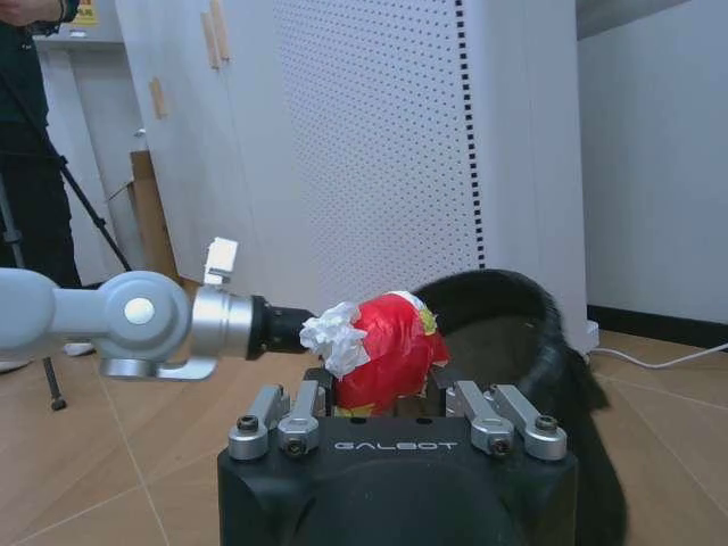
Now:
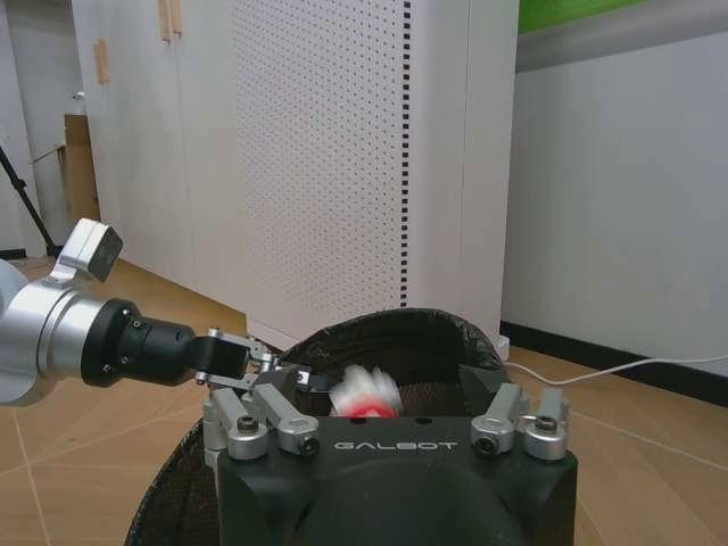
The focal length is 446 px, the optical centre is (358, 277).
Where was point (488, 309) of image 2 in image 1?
[574, 296]
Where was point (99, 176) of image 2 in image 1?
[166, 205]
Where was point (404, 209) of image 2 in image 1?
[476, 202]
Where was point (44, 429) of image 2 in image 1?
[152, 449]
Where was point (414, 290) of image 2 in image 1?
hidden
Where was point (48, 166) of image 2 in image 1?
[121, 202]
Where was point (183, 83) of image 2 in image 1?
[236, 106]
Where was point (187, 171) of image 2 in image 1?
[248, 190]
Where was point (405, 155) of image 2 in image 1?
[471, 147]
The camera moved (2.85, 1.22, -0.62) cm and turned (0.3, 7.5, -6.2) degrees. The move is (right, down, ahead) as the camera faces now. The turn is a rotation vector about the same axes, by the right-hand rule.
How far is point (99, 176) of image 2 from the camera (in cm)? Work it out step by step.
Same point in image 1: (166, 205)
Lens distortion: small
With the camera's turn undone = (166, 205) rotated by (-0.3, -7.5, 6.2) degrees = (102, 178)
Parallax in x = 102 − 99 = 3 px, too small to triangulate
Depth ≈ 222.8 cm
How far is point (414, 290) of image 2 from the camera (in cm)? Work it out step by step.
Same point in image 1: hidden, so can't triangulate
Depth ≈ 71.5 cm
